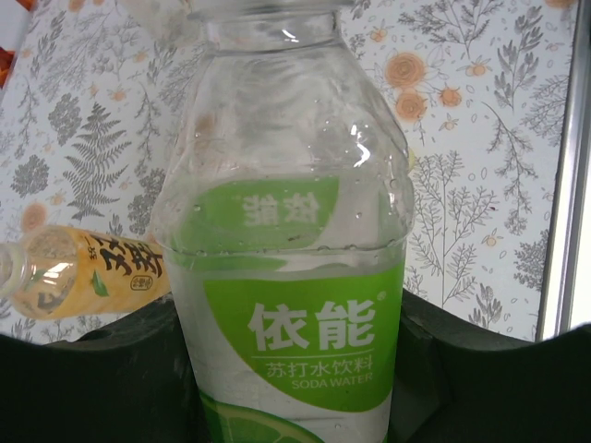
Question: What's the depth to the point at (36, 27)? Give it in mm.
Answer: 534 mm

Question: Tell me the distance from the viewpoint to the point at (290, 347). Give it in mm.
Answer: 74 mm

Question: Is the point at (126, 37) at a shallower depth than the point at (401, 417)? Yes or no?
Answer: no

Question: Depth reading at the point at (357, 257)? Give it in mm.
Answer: 68 mm

